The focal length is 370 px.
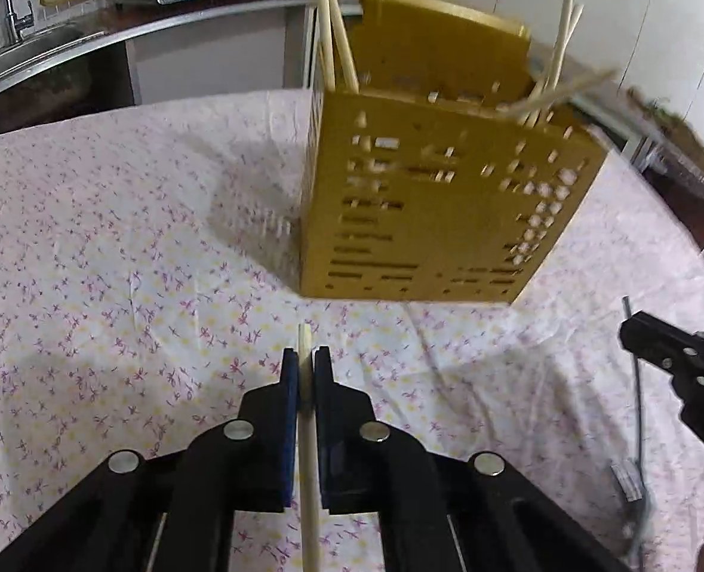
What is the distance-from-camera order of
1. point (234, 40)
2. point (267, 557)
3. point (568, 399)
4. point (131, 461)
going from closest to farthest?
point (131, 461), point (267, 557), point (568, 399), point (234, 40)

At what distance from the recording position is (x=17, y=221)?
0.680 feet

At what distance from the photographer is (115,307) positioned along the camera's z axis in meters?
0.189

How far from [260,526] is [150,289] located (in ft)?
0.495

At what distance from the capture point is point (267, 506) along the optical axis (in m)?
0.066

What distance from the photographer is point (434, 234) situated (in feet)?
0.639

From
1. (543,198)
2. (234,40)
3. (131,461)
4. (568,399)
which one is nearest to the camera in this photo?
(131,461)

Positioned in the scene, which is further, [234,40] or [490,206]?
[234,40]

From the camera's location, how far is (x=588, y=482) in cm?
17.7

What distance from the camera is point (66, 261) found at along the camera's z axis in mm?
198

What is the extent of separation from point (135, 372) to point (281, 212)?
0.150 metres

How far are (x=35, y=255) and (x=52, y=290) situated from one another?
43mm

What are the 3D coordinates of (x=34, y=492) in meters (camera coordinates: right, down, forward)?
(-0.158, 0.112, 0.113)

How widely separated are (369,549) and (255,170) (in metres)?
0.276

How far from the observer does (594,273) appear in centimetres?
29.1

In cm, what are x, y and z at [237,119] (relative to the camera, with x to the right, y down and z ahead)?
(-11.2, -16.9, 33.3)

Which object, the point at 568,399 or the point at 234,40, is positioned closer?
the point at 568,399

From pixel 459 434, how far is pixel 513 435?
3.7cm

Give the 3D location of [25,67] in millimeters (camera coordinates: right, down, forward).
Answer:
(-648, -447, 423)

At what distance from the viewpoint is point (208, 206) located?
249 mm

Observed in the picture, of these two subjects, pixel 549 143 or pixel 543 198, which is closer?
pixel 549 143

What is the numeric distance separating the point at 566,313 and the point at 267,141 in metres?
0.296

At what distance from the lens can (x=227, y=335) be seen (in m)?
0.195
